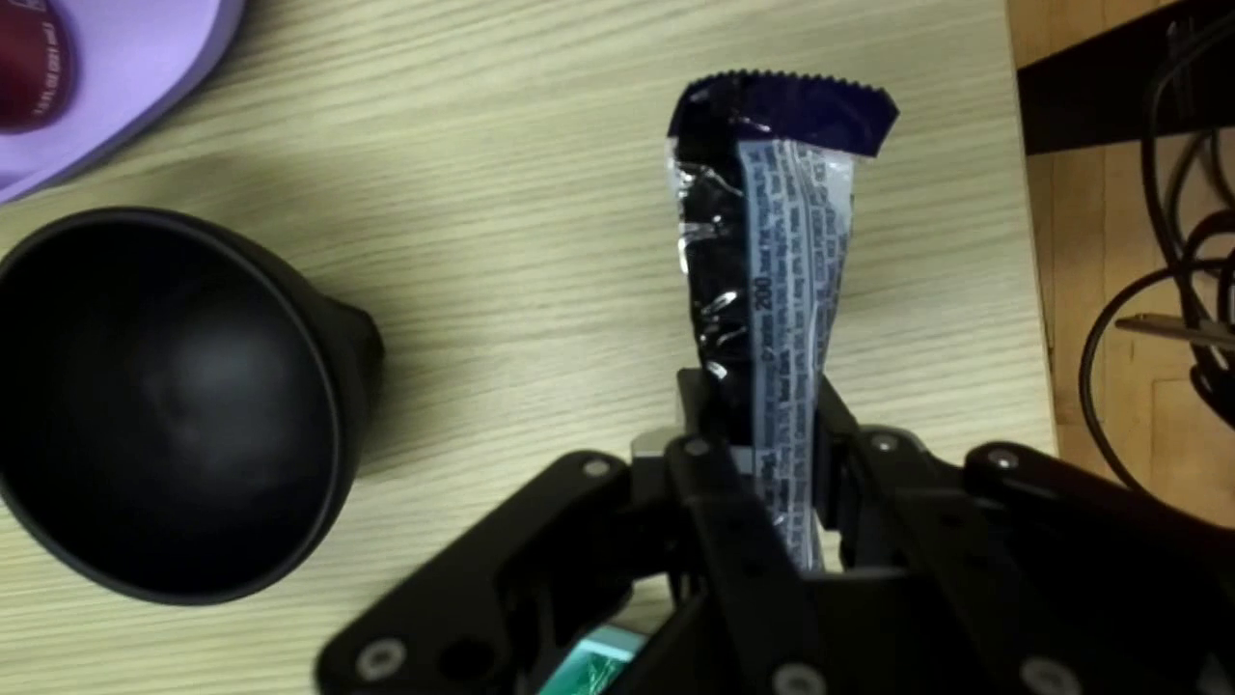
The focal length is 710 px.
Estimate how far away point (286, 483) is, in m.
0.24
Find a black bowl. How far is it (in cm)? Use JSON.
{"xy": [190, 379], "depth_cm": 25.9}
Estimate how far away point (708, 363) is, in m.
0.15
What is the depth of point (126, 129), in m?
0.24
